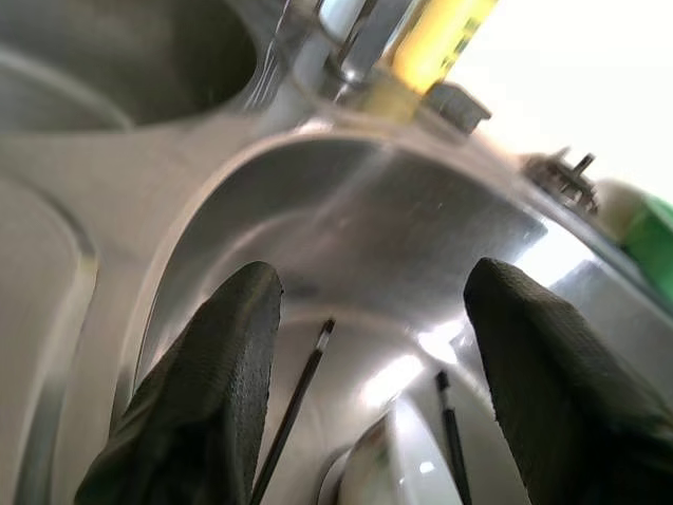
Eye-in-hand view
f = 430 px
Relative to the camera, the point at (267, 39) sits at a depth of 28.9 cm.
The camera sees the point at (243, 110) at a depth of 20.7 cm.
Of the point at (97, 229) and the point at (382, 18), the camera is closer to the point at (97, 229).
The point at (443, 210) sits 30.8 cm from the camera.
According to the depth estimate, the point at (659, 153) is 36.2 cm from the camera.
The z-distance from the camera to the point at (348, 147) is 25.1 cm.
